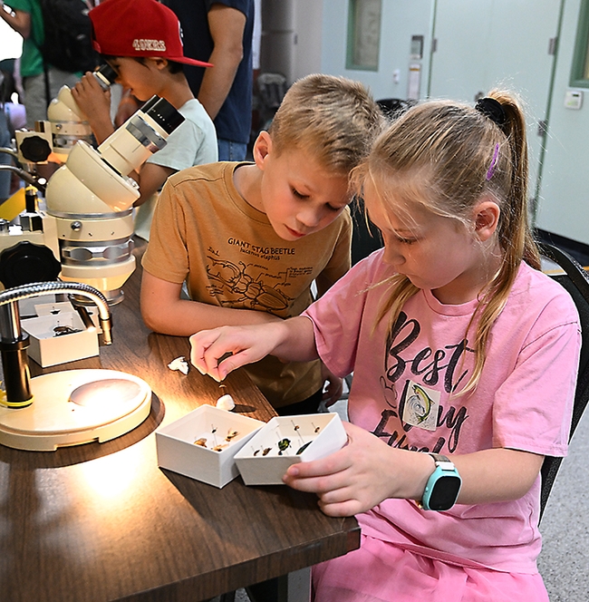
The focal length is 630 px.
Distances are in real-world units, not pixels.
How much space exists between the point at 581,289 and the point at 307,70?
523 centimetres

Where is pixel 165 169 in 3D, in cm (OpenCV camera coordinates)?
(-38, -39, 188)

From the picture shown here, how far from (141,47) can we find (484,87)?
413cm

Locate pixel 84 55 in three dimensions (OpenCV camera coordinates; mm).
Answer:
(-877, -1025, 2641)

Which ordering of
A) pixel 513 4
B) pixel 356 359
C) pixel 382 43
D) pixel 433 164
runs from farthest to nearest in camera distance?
1. pixel 382 43
2. pixel 513 4
3. pixel 356 359
4. pixel 433 164

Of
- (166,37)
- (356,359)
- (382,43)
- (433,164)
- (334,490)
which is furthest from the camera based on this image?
(382,43)

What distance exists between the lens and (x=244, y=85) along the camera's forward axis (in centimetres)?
250

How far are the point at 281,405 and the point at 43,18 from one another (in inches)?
81.7

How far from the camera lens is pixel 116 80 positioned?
6.21 feet

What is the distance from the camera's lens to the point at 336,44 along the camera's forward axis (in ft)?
22.2

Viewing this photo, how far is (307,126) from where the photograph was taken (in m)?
1.12

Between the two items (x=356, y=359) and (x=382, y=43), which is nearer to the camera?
(x=356, y=359)

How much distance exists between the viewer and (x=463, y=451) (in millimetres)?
977

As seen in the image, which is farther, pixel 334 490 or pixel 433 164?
pixel 433 164

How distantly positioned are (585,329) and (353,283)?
1.29 feet

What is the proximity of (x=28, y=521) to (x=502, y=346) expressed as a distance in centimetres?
68

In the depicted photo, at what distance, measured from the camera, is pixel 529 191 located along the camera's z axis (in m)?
1.02

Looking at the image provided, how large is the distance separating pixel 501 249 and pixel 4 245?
85 centimetres

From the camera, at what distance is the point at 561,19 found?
173 inches

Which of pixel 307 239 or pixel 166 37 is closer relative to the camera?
pixel 307 239

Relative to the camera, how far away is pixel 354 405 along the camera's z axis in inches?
44.5

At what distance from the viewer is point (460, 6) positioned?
5281 mm

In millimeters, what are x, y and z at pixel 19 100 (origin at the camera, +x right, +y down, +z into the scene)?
(-1603, -1170, 3682)
